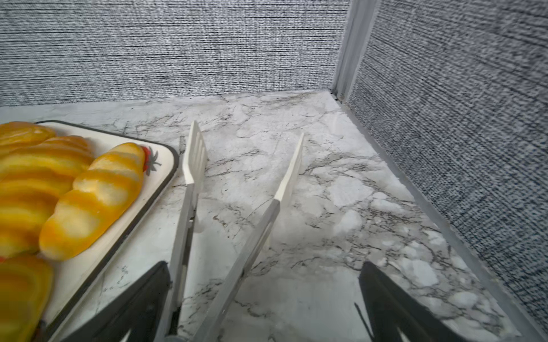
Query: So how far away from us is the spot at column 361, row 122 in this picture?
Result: about 42.3 centimetres
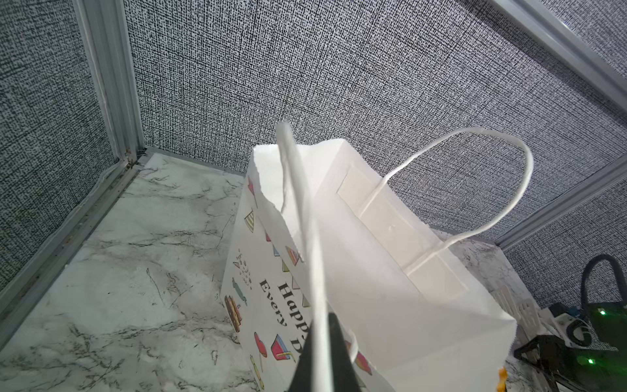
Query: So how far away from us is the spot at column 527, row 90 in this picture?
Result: about 46.4 centimetres
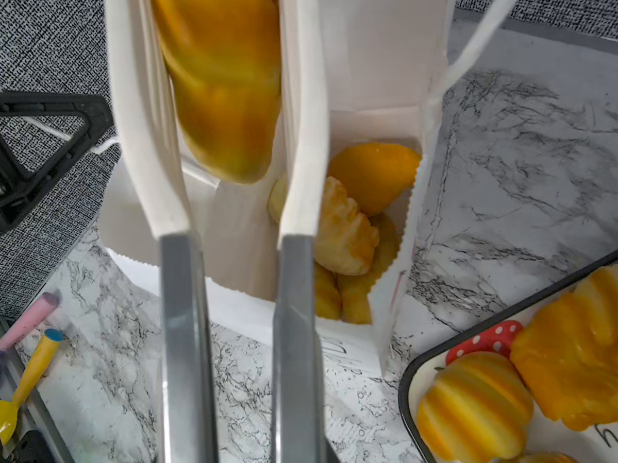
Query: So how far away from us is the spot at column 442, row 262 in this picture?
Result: about 37.8 centimetres
